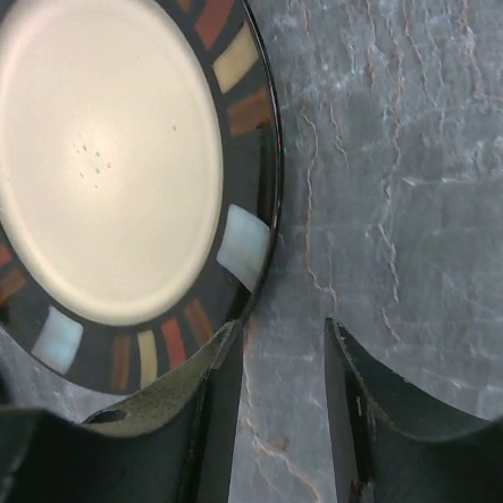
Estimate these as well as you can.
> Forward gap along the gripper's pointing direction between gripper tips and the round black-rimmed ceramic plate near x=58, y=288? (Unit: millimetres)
67 millimetres.
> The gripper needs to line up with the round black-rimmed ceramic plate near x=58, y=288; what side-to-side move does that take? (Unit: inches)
Left by 5 inches.
